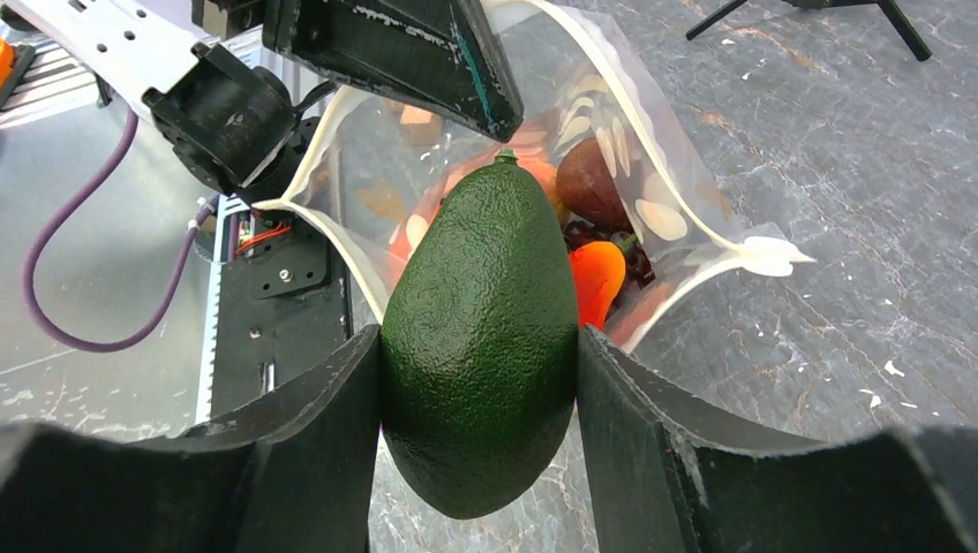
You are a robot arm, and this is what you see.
Set the gripper width for the green fruit: how wide is it?
52 mm.
How long is the green fruit physically?
94 mm.
